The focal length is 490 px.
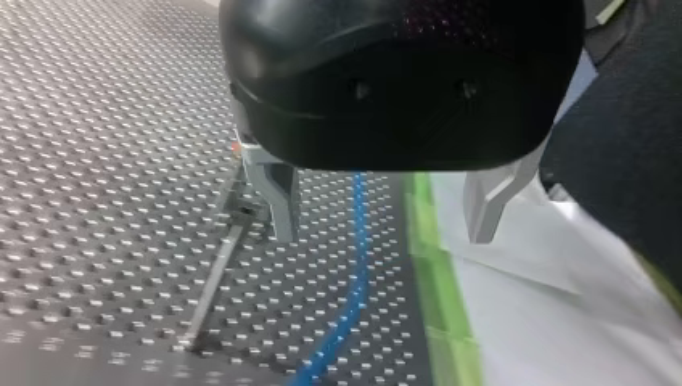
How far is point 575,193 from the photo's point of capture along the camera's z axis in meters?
0.835

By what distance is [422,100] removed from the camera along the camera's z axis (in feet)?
0.273

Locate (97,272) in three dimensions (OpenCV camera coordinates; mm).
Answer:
(-175, 45, 346)

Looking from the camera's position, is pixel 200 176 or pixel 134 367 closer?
pixel 134 367

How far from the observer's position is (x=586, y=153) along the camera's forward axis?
826mm

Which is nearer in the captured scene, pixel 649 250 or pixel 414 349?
pixel 414 349

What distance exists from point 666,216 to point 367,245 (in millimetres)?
518

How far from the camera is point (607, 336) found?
557 millimetres

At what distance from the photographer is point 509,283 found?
546 millimetres

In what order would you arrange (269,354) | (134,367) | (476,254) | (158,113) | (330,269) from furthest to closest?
1. (476,254)
2. (158,113)
3. (330,269)
4. (269,354)
5. (134,367)

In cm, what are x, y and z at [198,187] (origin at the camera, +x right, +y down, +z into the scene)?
(-13.8, -1.9, 45.6)

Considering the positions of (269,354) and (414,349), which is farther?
(414,349)

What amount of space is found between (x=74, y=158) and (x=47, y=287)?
0.141 meters

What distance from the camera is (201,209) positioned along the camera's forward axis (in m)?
0.434

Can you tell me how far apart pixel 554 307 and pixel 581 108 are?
1.530 feet

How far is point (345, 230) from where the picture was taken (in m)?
0.495

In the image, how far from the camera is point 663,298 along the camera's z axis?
27.18 inches

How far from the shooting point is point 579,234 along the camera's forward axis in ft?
2.478

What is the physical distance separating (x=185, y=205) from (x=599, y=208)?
26.30 inches

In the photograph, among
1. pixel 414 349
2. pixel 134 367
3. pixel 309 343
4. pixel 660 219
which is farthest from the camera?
pixel 660 219

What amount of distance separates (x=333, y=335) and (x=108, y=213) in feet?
0.667

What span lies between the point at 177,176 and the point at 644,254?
698mm

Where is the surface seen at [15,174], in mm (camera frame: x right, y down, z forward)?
(-258, -26, 381)
